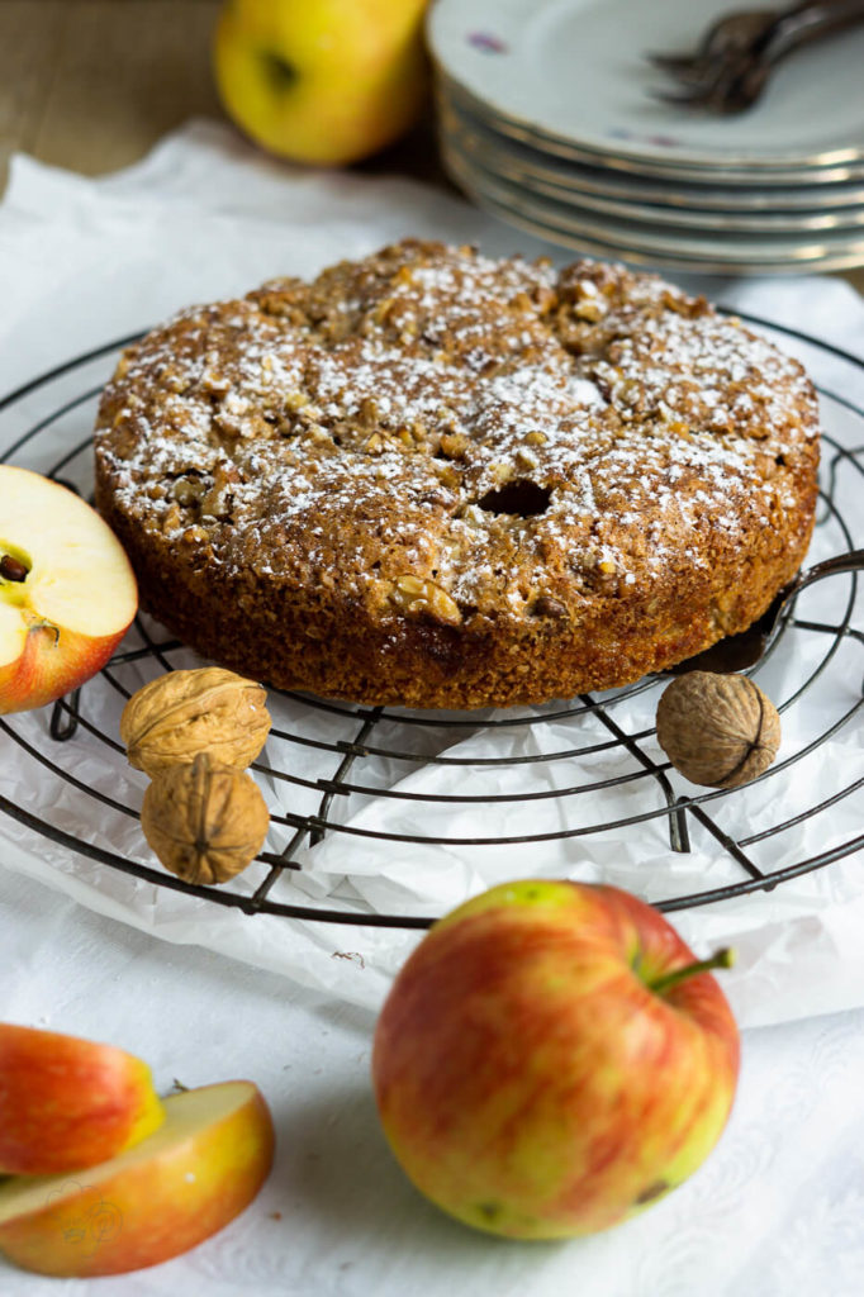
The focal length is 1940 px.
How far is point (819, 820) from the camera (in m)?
0.530
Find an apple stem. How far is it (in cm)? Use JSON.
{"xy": [692, 970], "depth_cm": 41.7}
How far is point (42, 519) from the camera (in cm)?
53.5
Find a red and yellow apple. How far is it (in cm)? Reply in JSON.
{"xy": [554, 1060], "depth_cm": 40.5}
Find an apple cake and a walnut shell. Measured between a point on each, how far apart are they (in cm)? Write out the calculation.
Apple cake: at (460, 479), depth ≈ 54.1 cm
Walnut shell: at (195, 720), depth ≈ 49.6 cm
Gap in the image plane ≈ 9.5 cm
Depth gap = 54.1 - 49.6 = 4.5 cm
Distance = √(gap in the image plane² + depth gap²) = √(9.5² + 4.5²) = 10.5 cm
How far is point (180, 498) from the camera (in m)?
0.549
